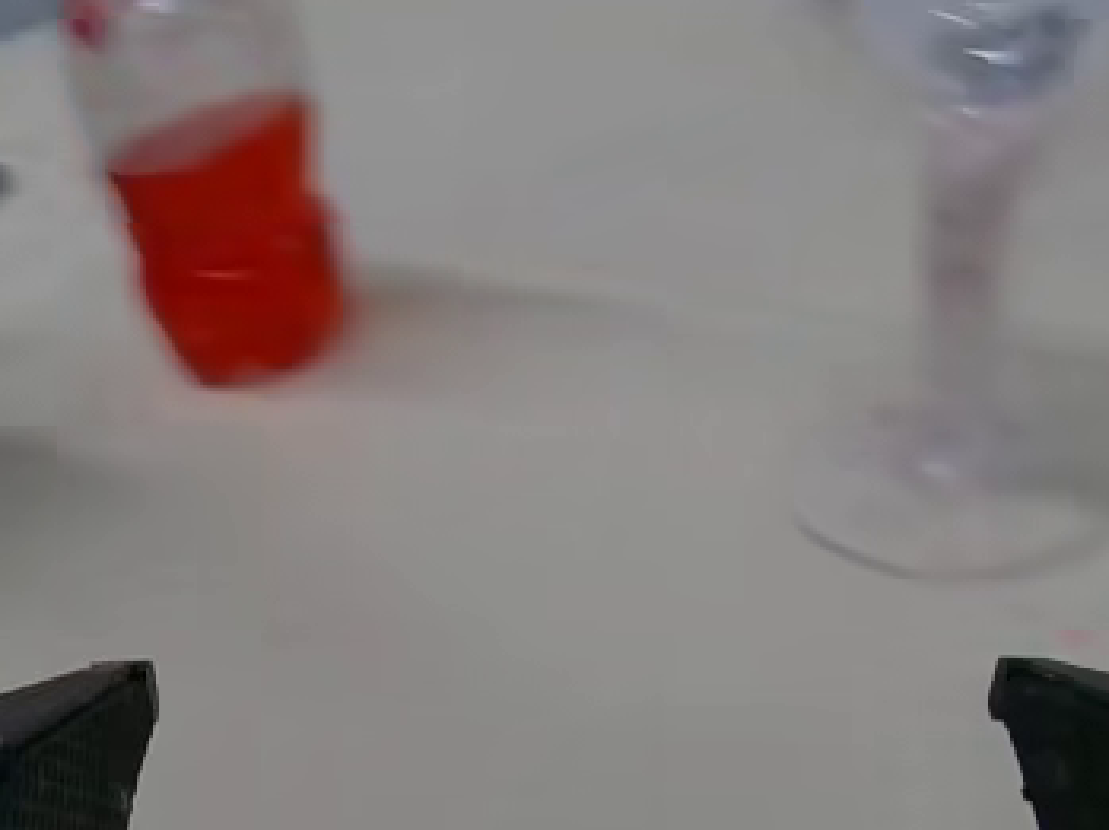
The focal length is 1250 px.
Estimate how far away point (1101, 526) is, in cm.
26.4
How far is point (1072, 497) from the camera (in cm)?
27.3
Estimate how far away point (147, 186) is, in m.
0.33
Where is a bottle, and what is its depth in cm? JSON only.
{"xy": [179, 4], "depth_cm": 30.6}
